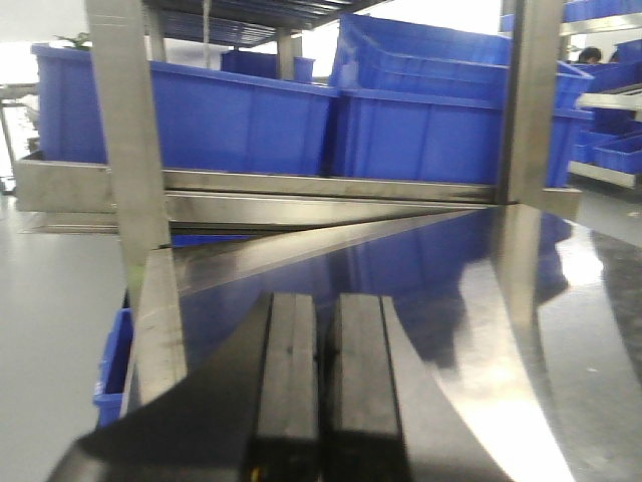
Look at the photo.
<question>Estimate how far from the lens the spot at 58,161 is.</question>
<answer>0.722 m</answer>
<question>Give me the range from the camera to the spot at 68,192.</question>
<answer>0.664 m</answer>
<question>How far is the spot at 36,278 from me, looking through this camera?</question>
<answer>2.085 m</answer>
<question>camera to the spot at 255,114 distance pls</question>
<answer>0.795 m</answer>
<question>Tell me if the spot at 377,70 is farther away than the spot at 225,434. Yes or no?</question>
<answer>yes</answer>
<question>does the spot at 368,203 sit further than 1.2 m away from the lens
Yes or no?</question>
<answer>no</answer>
